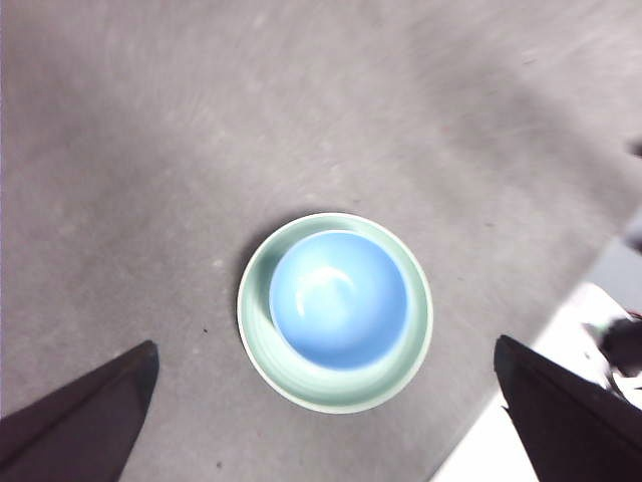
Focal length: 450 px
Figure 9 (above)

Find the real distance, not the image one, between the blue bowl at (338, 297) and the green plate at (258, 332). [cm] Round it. 9 centimeters
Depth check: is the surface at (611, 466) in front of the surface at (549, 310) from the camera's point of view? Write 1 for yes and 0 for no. 1
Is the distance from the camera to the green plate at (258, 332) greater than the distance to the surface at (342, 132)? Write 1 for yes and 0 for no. 0
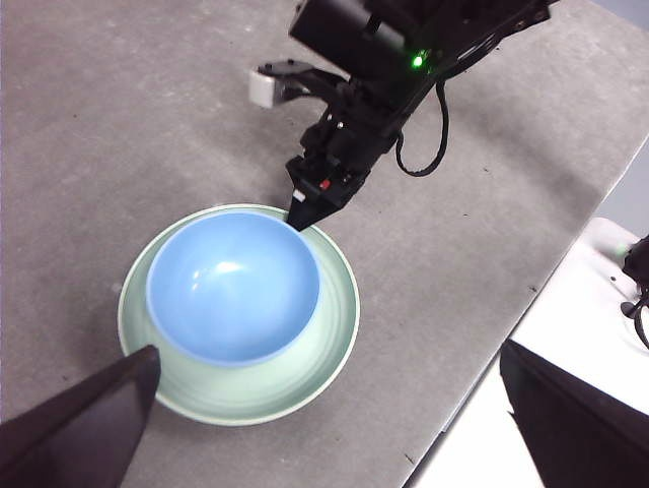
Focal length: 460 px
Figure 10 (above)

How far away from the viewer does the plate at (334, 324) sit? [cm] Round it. 40 centimeters
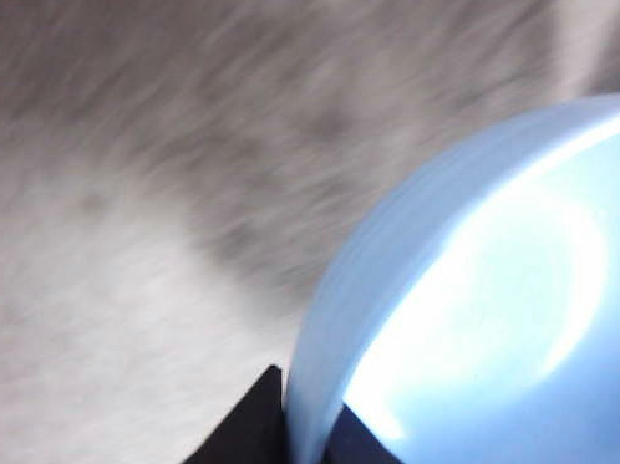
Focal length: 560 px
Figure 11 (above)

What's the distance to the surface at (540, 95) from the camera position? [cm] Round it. 19 centimeters
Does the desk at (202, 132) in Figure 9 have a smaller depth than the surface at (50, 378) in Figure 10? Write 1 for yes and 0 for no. 0
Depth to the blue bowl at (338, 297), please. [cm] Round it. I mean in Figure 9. 47 centimeters
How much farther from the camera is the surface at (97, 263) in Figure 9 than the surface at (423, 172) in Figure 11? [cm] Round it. 34 centimeters
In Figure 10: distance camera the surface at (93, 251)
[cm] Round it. 43 centimeters
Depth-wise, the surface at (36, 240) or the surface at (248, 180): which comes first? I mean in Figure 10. the surface at (36, 240)
